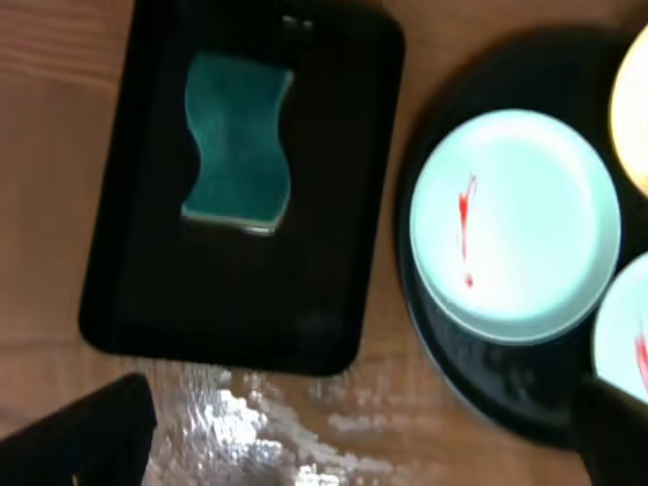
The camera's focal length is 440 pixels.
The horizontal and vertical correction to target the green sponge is 8.7 centimeters left and 0.0 centimeters up.
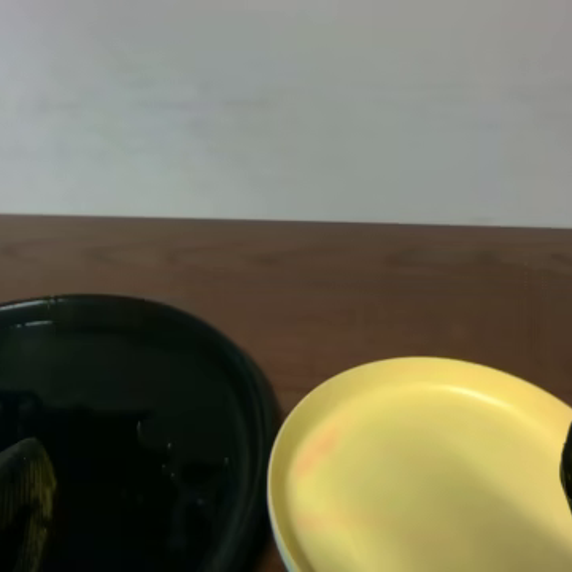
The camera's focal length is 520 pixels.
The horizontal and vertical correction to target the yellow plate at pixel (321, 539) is 1.4 centimeters right and 15.1 centimeters down.
